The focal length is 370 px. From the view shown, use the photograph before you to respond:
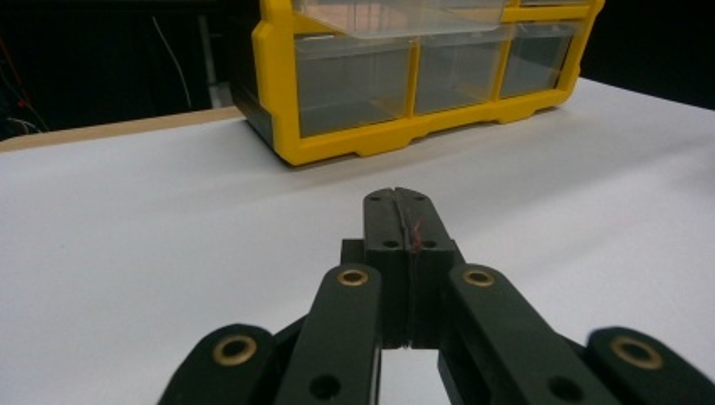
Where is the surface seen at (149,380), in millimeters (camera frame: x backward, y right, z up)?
(-155, -89, -76)

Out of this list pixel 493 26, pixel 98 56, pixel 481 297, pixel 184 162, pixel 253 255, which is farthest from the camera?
pixel 98 56

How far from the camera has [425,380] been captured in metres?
0.16

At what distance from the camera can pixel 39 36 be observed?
4.659 feet

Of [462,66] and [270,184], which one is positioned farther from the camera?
[462,66]

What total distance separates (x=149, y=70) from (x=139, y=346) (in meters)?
1.62

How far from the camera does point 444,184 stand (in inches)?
12.05

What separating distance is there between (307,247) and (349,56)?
6.41 inches

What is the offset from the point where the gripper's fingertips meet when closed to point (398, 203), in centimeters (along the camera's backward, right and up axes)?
(-0.2, 0.3, 0.7)

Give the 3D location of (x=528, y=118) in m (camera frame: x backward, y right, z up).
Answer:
(-0.449, 0.210, 0.103)

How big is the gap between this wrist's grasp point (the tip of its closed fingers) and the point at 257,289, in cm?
11.6

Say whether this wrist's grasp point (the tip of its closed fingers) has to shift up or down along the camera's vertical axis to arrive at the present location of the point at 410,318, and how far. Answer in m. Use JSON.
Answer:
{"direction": "down", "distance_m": 0.019}

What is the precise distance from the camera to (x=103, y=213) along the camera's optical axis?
25.4 centimetres

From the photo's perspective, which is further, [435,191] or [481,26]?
[435,191]

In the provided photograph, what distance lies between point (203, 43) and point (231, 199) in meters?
1.44

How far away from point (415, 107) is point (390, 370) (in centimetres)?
26.7

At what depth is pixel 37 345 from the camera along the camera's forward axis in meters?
0.17

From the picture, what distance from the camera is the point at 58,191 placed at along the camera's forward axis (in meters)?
0.28

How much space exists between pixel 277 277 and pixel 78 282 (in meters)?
0.11

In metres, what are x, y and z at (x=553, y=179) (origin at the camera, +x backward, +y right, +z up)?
(-0.320, 0.172, 0.020)

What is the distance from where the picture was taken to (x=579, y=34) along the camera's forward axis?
16.74 inches

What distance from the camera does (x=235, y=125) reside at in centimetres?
40.3

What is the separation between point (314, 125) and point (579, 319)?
0.769 ft

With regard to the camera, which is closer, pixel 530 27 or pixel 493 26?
pixel 493 26

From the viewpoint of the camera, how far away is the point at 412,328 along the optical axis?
0.281 feet

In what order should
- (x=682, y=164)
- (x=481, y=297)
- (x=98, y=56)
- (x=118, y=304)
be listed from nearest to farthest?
(x=481, y=297)
(x=118, y=304)
(x=682, y=164)
(x=98, y=56)

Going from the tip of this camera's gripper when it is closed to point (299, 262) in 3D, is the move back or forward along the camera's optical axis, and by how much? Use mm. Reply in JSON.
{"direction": "forward", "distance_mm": 106}
